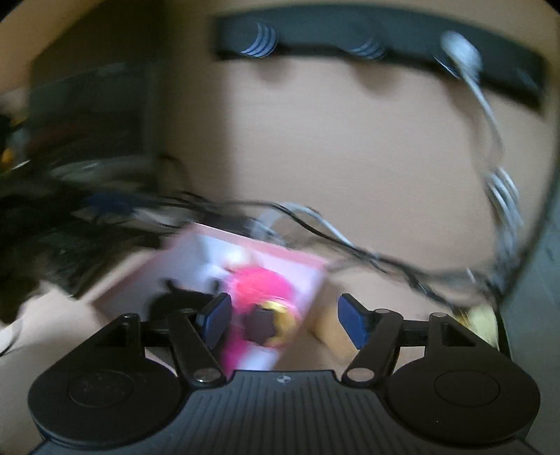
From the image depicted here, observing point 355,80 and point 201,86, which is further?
point 201,86

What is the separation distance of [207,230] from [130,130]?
0.20m

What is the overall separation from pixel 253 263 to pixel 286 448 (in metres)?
0.30

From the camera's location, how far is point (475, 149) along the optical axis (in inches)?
10.23

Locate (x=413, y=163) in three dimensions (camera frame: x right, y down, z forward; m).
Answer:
(0.170, -0.093, 0.307)

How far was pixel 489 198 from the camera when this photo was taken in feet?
0.90

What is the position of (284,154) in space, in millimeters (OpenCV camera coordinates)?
(1, -120, 378)

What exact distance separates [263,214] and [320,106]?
7.59 inches

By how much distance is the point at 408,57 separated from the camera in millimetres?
241

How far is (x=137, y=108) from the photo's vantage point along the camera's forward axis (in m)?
0.29

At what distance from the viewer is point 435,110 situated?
10.36 inches

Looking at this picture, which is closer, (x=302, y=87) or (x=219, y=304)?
(x=219, y=304)

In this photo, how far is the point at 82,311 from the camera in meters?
0.27

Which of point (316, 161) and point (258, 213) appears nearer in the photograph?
point (316, 161)

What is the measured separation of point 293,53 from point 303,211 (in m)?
0.23

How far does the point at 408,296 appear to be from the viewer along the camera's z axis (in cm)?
33.3

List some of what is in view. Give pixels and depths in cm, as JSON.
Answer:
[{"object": "round pink-lidded yellow cup", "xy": [277, 324], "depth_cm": 21.5}, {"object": "pink box", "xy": [308, 263], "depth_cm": 29.6}, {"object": "pink toy", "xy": [259, 284], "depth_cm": 28.6}]

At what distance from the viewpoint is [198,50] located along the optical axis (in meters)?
0.34
